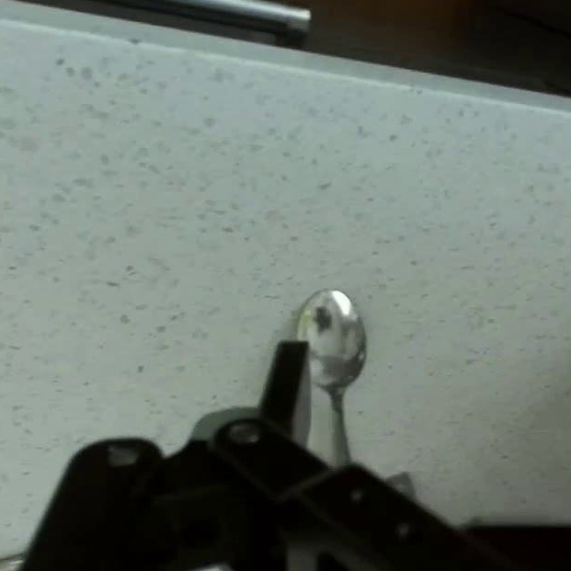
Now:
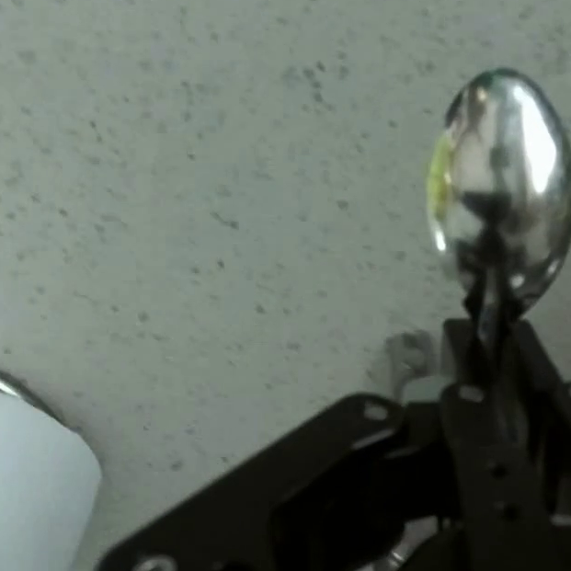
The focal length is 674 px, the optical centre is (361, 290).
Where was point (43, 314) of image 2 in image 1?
hidden
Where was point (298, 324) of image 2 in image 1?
hidden
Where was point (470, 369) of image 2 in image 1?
on the gripper
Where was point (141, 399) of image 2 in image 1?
hidden
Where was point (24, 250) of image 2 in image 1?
hidden
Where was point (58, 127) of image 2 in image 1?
[193, 405]
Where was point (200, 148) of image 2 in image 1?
hidden
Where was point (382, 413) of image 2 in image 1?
on the gripper
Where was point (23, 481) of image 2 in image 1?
out of view
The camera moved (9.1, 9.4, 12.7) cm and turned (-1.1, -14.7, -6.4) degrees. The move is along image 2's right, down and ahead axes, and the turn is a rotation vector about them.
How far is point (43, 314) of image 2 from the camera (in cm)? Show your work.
Same point in image 1: hidden, so can't triangulate
Depth ≈ 24.3 cm
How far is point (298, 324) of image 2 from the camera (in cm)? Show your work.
Same point in image 1: hidden, so can't triangulate
Depth ≈ 25.5 cm
